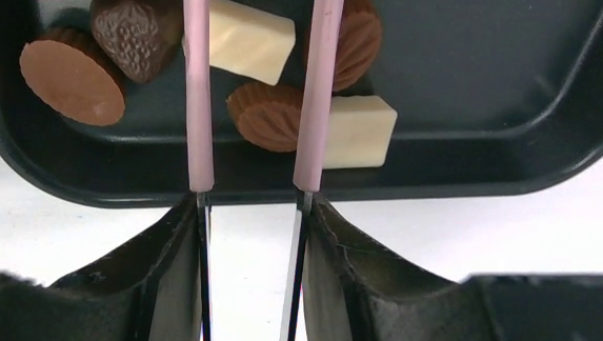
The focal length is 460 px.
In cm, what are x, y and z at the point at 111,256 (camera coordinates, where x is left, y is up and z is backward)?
(3.7, -1.7, -8.7)

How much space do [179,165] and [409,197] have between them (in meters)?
0.10

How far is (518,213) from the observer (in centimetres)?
25.6

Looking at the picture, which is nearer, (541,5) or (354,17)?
(354,17)

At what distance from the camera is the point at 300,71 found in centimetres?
17.1

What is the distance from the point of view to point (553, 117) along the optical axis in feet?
0.69

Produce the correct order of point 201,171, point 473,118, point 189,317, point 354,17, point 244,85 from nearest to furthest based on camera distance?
1. point 189,317
2. point 201,171
3. point 354,17
4. point 244,85
5. point 473,118

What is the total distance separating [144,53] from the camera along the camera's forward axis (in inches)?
5.46

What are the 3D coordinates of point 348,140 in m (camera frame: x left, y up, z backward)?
(-0.018, 0.012, -0.178)

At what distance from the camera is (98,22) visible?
13.0 centimetres

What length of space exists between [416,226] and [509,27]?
11.0cm

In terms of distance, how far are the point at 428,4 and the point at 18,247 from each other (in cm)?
20.5

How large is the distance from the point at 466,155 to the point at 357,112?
64 mm

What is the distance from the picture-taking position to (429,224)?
24.8 centimetres

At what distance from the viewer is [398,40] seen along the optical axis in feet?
0.57

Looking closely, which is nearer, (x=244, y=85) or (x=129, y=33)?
(x=129, y=33)

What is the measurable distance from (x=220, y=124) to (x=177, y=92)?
22 mm

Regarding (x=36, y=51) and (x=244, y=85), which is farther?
(x=244, y=85)

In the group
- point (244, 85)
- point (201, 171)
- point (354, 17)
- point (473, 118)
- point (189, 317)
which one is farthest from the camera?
point (473, 118)

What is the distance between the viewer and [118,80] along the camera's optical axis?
14.4 centimetres

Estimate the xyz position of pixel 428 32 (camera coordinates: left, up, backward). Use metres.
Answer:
(-0.048, 0.053, -0.174)

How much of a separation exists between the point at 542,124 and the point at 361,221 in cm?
9.3

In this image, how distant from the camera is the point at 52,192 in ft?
0.51
